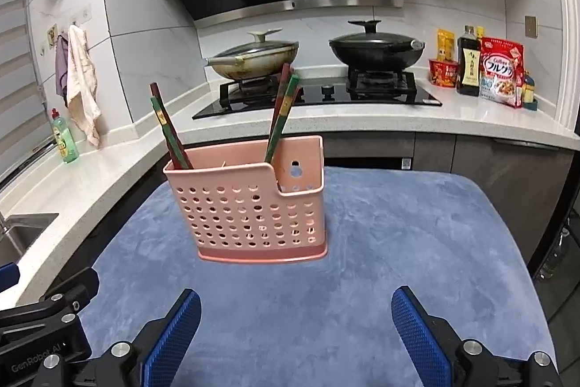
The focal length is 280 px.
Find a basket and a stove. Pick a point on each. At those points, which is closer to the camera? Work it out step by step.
Basket: at (234, 209), depth: about 31.3 cm
Stove: at (377, 87), depth: about 79.4 cm
Comparison: 31.3 < 79.4
Closer: basket
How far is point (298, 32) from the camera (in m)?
0.982
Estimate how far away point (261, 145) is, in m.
0.326
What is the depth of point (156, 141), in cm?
68.0
